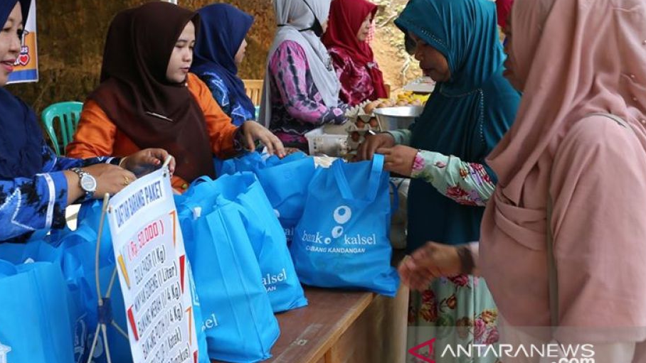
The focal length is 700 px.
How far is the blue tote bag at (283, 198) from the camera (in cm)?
207.6
